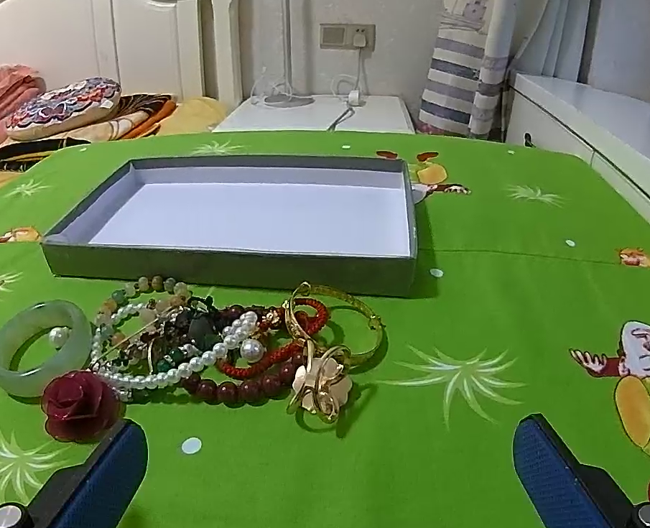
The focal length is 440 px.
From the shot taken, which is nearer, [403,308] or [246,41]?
[403,308]

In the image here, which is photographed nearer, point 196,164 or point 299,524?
point 299,524

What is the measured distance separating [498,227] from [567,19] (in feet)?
2.417

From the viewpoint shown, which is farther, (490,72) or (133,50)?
(133,50)

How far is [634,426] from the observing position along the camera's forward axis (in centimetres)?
19.7

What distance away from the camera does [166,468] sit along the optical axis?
0.191 meters

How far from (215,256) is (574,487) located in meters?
0.257

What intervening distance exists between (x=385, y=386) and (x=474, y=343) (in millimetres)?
67

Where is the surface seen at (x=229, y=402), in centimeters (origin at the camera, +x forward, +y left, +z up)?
(22.4, 5.1, -7.3)

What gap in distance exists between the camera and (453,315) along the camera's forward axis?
0.281 metres

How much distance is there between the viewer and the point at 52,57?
4.281 ft

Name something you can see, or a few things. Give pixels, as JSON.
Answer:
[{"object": "gold bangle", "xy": [350, 322]}]

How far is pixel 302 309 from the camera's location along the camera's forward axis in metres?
0.283

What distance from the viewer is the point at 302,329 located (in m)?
0.241

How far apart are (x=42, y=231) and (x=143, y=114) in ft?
3.050

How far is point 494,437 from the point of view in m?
0.202

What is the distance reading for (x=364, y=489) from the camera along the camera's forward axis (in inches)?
7.21

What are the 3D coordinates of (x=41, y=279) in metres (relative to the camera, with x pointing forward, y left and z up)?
(0.321, 0.240, -0.008)
